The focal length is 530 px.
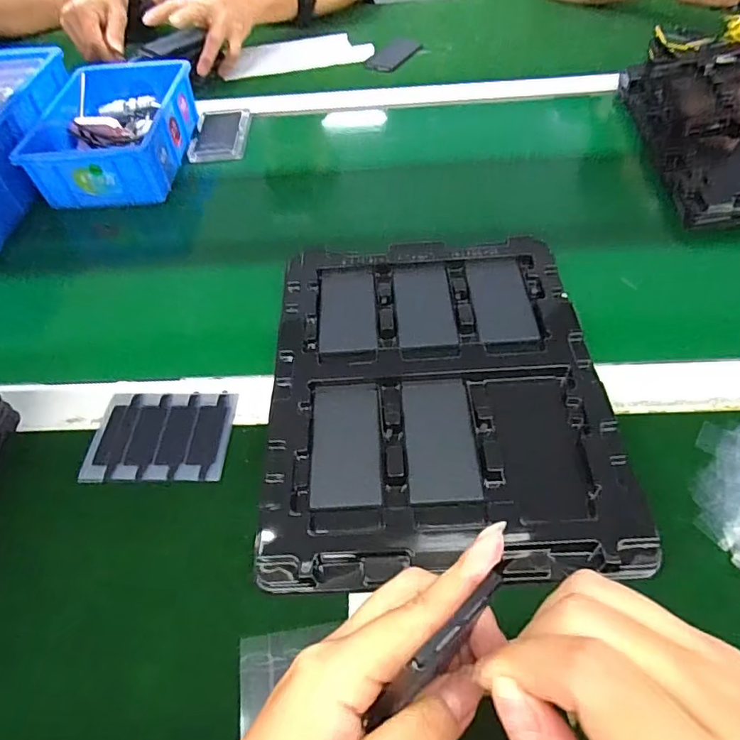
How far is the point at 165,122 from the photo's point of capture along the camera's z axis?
549mm

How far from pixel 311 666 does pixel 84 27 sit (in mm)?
793

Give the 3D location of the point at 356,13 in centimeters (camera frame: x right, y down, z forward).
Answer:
(-2.0, -52.5, 77.8)

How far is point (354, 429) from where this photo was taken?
33.9cm

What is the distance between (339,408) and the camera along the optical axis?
0.349 metres

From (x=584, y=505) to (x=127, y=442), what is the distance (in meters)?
0.292

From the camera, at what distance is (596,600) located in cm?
16.1

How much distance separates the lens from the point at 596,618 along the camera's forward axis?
15.4 cm

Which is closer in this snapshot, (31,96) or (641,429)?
(641,429)

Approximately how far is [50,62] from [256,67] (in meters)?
0.254

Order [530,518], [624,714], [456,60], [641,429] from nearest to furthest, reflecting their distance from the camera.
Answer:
[624,714] → [530,518] → [641,429] → [456,60]

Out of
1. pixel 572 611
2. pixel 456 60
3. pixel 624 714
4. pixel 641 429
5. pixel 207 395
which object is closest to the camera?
pixel 624 714

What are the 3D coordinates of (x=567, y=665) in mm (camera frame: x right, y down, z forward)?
(53, 79, 141)

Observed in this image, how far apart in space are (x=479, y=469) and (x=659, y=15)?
0.783 metres

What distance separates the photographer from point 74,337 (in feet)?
2.145

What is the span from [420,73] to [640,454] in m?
0.585

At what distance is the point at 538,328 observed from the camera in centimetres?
37.8

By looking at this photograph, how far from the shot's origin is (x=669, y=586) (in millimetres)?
283

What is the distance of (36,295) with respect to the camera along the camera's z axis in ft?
1.916

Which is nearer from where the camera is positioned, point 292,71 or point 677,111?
point 677,111

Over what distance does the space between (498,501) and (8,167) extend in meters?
0.544

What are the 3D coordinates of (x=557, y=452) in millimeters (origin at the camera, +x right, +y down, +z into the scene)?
(114, 50, 320)

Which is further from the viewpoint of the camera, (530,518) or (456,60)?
(456,60)
